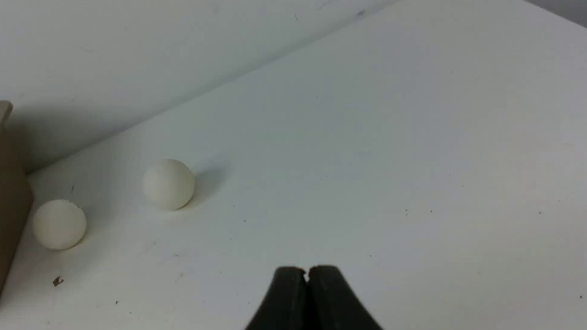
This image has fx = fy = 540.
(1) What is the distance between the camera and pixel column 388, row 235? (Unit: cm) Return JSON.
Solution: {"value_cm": 33.2}
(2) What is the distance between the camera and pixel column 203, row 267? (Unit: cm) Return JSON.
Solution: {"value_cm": 37.1}
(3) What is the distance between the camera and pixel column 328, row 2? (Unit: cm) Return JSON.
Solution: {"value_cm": 57.6}
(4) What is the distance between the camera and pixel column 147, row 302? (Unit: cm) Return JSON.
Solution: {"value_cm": 36.4}
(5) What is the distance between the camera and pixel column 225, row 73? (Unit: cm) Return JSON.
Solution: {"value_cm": 58.9}
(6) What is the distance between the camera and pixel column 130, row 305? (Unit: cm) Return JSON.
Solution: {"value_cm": 36.8}
